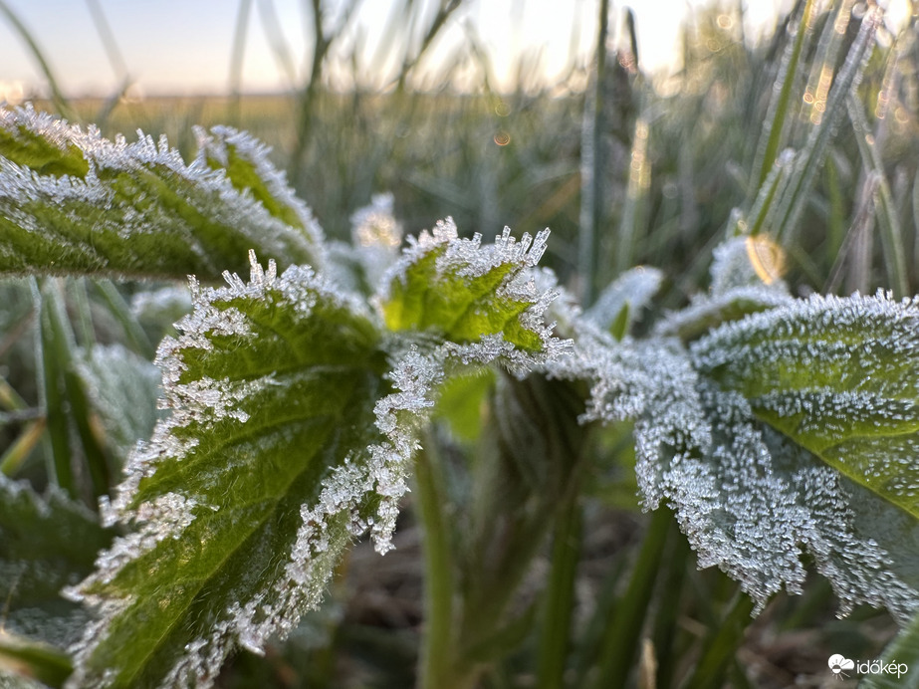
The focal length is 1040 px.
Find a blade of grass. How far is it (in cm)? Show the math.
Pixel: (824, 128)
Opposite edges: (779, 238), (876, 11)
Size in the image = √((876 - 779)² + (238 - 11)²) = 247 px
Physical size ≈ 5.0 cm
Distance = focal length × physical size / size in the image = 1040 × 5.0 / 247 = 21.1 cm
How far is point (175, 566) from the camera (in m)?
0.158
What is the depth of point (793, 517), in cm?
16.9
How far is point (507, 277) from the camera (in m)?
0.165
